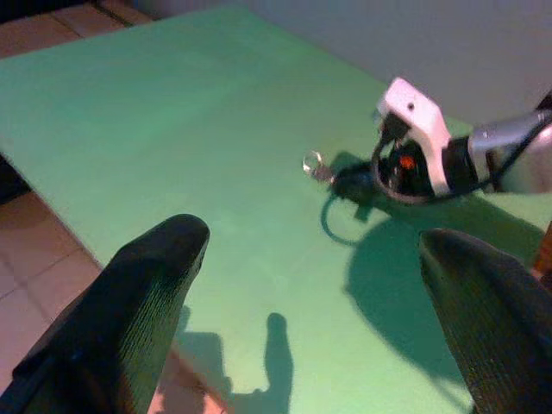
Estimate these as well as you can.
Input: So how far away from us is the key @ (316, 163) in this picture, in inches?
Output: Somewhere near 16.3 inches.
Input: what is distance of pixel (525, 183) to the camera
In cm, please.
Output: 25.9 centimeters from the camera.
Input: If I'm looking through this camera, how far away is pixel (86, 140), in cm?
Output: Close to 38.1 centimeters.
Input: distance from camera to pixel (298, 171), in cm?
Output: 40.2 centimeters or so.
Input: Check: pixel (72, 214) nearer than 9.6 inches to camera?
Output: No
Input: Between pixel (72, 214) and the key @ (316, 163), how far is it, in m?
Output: I'd say 0.260 meters.
